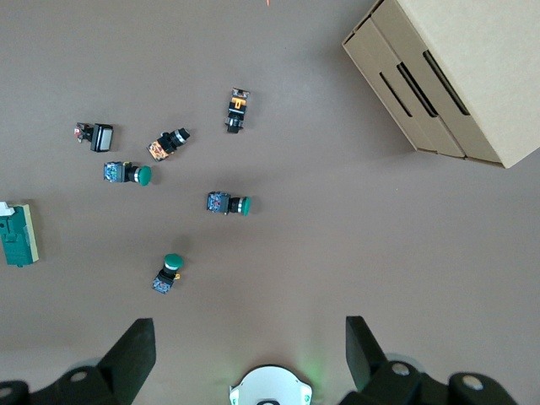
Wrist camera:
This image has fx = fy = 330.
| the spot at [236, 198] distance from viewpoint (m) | 0.627 |
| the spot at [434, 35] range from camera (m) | 0.343 |
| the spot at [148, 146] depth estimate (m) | 0.619 |
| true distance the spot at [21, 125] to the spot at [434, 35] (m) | 0.698 |
